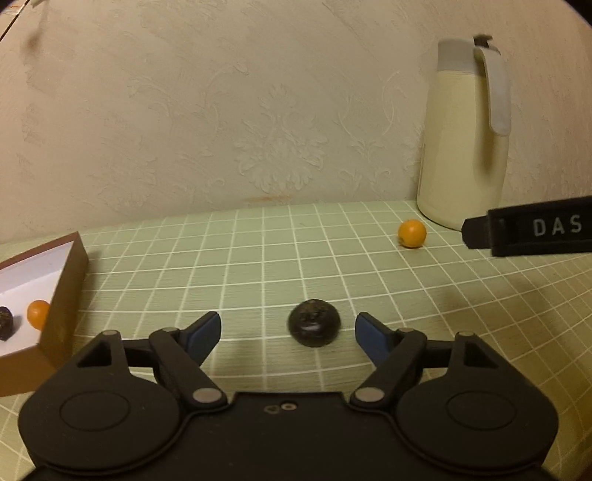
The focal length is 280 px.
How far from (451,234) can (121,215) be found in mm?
520

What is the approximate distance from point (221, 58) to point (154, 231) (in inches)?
10.42

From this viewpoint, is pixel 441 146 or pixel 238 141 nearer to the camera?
pixel 441 146

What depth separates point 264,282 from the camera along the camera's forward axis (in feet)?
0.849

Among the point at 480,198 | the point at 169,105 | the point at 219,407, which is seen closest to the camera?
the point at 219,407

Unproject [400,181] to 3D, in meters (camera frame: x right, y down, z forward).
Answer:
(0.185, -0.115, 0.428)

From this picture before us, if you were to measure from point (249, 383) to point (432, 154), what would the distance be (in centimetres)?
34.6

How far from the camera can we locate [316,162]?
40.5cm

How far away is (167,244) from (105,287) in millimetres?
100

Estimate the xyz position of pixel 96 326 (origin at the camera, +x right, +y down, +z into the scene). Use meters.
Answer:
(-0.181, 0.072, 0.205)

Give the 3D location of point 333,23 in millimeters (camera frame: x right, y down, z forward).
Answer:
(63, -324, 292)

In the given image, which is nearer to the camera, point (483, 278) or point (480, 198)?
point (483, 278)

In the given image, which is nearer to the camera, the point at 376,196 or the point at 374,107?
the point at 374,107

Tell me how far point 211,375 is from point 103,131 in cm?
40.3

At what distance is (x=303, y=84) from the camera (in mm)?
342

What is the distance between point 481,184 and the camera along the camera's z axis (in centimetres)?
28.4

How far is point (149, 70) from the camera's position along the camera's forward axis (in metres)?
0.302

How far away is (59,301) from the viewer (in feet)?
0.600

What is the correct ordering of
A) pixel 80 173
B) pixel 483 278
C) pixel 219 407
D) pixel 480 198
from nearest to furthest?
pixel 219 407 < pixel 483 278 < pixel 480 198 < pixel 80 173

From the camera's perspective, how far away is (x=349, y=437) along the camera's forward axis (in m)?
0.047

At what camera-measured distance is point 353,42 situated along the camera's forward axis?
0.309 metres

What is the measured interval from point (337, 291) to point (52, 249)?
0.363m

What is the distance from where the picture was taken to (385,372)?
70 millimetres
